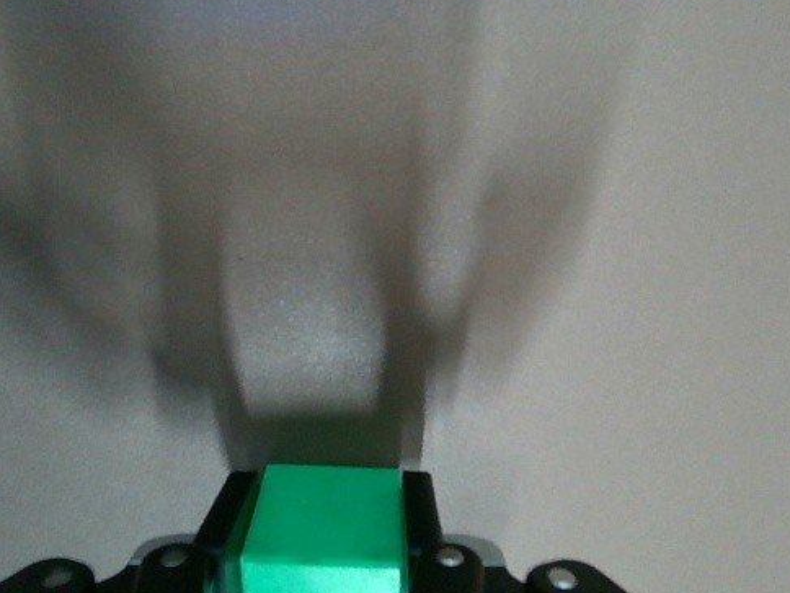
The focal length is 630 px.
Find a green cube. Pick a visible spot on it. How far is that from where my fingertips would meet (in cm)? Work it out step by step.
Where the fingertips would meet: at (328, 535), depth ≈ 16.4 cm
Green cube: at (325, 546), depth ≈ 12.5 cm
Ahead = object depth - fingertip depth = 12.5 - 16.4 = -3.9 cm
Right of the fingertips ≈ 0.2 cm
Down from the fingertips ≈ -1.3 cm
Total distance = √(ahead² + right² + down²) = √((-3.9)² + 0.2² + (-1.3)²) = 4.1 cm
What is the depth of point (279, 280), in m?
0.139
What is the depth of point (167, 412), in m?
0.155
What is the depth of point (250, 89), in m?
0.120
